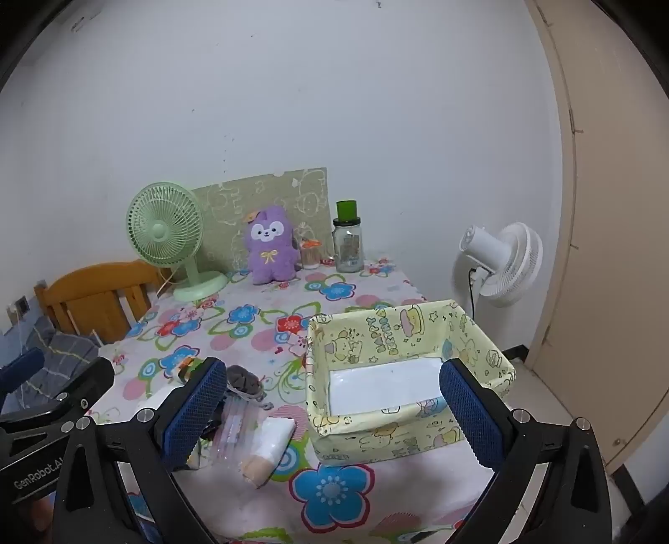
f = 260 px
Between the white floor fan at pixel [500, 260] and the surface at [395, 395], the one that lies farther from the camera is the white floor fan at pixel [500, 260].
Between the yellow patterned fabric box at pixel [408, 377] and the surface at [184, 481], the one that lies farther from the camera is the yellow patterned fabric box at pixel [408, 377].
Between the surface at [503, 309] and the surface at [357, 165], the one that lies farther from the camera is the surface at [503, 309].
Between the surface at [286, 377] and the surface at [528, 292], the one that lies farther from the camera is the surface at [528, 292].
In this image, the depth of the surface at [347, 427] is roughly 17.3 cm.
